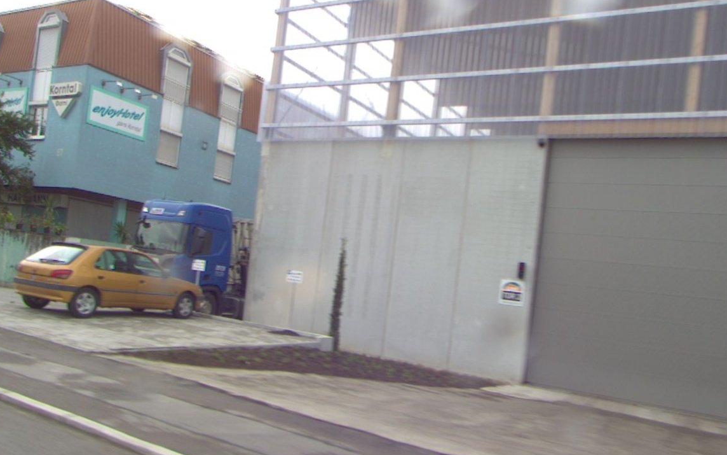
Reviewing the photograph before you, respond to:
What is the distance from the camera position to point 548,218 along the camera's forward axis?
15909 millimetres

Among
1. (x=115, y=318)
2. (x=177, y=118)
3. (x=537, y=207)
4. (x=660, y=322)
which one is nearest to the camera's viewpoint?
(x=115, y=318)

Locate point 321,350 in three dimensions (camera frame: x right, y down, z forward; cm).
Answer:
(-89, 250, 1303)

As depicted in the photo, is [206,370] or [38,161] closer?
[206,370]

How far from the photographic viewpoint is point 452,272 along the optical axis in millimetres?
16644

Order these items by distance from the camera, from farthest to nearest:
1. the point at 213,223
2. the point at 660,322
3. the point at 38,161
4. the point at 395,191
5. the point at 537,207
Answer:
the point at 38,161 > the point at 213,223 > the point at 395,191 > the point at 537,207 > the point at 660,322

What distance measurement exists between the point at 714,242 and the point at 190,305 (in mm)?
11814

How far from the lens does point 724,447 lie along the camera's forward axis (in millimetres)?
10804

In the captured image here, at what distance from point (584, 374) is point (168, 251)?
1201cm

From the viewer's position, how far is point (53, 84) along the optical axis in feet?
87.8

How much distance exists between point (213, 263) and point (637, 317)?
1205cm

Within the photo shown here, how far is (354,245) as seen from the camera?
1824cm

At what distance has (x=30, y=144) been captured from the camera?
27116mm

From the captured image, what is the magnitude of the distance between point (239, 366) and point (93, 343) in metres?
2.26

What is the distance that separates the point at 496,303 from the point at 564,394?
2686 millimetres

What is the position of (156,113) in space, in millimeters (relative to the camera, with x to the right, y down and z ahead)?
(-9335, -4894, 28691)

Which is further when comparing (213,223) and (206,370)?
(213,223)

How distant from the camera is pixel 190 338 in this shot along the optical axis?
11.2 m

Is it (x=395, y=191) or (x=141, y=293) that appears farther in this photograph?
(x=395, y=191)

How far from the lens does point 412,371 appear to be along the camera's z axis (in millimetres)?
15675

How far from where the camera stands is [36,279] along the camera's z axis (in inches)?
461

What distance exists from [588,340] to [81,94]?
69.9 ft

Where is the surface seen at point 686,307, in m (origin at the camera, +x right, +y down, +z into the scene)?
(7.27, 1.75, 14.05)
